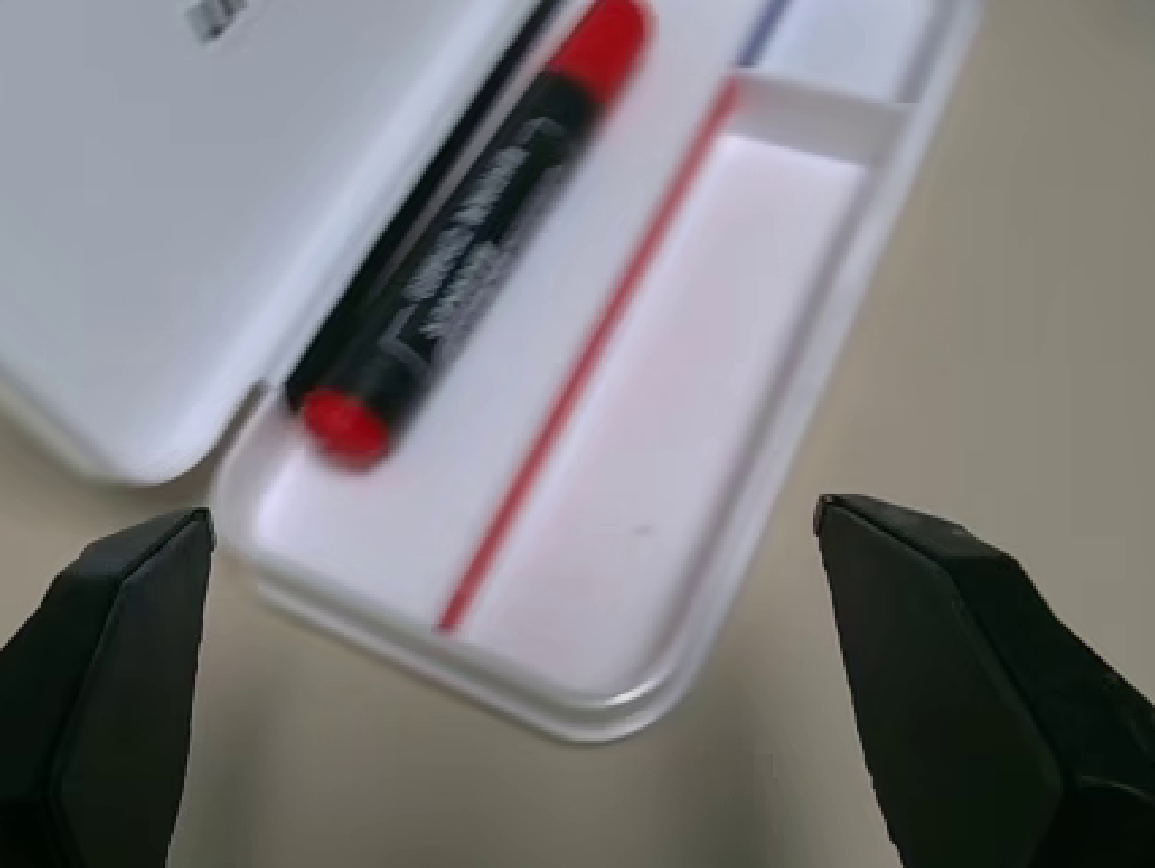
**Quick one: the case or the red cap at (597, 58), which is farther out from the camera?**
The red cap.

